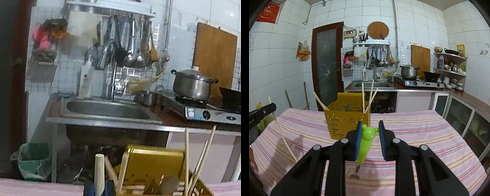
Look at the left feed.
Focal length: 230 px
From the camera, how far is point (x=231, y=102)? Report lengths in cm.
That's 147.7 centimetres.

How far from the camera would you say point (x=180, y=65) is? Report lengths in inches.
66.2 inches from the camera.

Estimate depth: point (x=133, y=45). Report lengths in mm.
Approximately 1493 millimetres.

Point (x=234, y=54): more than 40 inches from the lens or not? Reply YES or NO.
YES.

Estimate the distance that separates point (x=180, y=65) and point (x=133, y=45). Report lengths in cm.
Approximately 42.4 centimetres.

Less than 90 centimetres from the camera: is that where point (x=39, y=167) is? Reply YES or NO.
NO.

